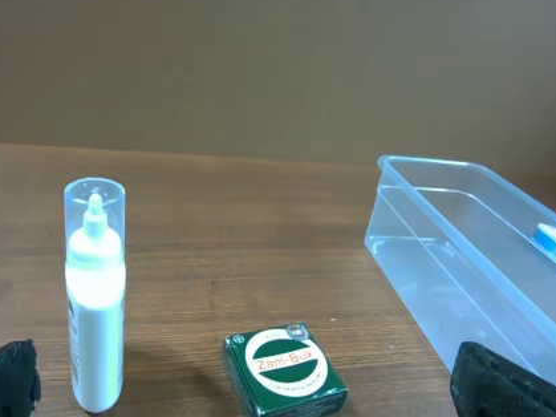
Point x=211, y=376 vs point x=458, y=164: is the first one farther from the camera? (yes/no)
no
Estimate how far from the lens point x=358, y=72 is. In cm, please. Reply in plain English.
61.8 cm, roughly.
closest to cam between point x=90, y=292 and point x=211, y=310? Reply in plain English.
Point x=90, y=292 is closest.
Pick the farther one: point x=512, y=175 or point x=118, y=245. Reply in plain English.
My answer is point x=512, y=175.
